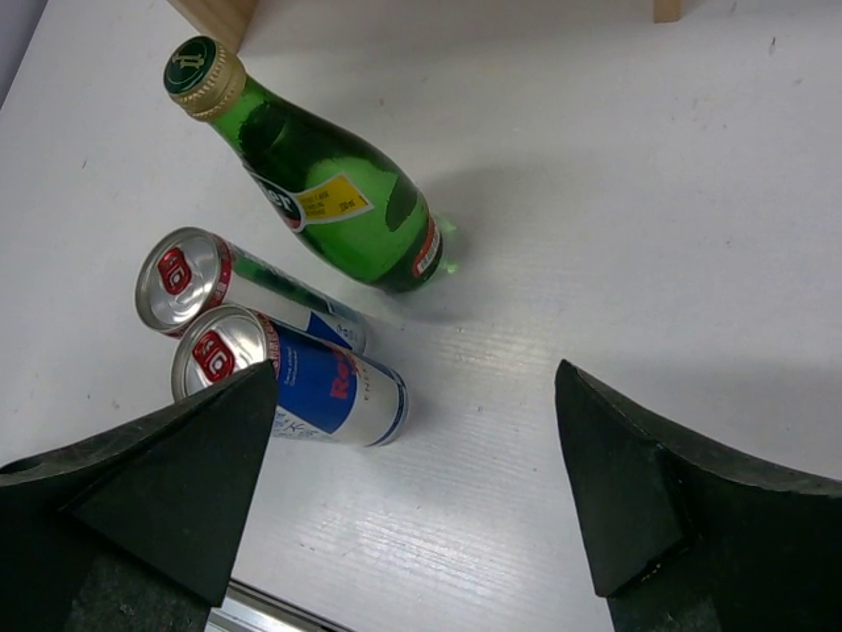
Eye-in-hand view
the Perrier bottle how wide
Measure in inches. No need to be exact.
2 inches
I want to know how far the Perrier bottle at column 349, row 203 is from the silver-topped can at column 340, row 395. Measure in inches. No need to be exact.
4 inches
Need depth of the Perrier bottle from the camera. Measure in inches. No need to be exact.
10 inches
